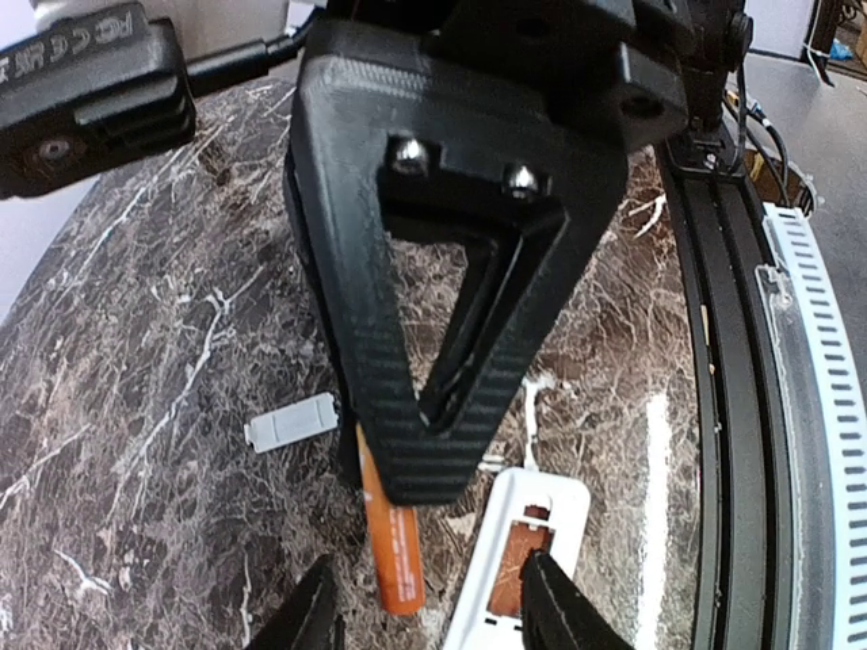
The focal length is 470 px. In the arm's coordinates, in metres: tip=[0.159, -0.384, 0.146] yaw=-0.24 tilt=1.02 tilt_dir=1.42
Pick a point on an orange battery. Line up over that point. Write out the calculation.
Orange battery: pixel (393, 527)
Spot straight below the gripper: (433, 573)
Offset right in the picture ≈ -0.005 m
Offset up in the picture ≈ 0.008 m
Picture right, in the arm's axes = (cos(yaw), sin(yaw)) = (cos(-0.24), sin(-0.24)) = (0.971, -0.238)
Picture up, in the arm's axes = (-sin(yaw), cos(yaw)) = (0.238, 0.971)
Move = offset right * picture right + offset up * picture up = -0.005 * (0.971, -0.238) + 0.008 * (0.238, 0.971) = (-0.003, 0.009) m
Target = tip + move = (0.159, -0.384) + (-0.003, 0.009) = (0.156, -0.375) m
Length of the move = sqrt((-0.003)^2 + 0.009^2) = 0.009 m
Lined up before moving (within 0.02 m)? 0.009 < 0.02, so yes
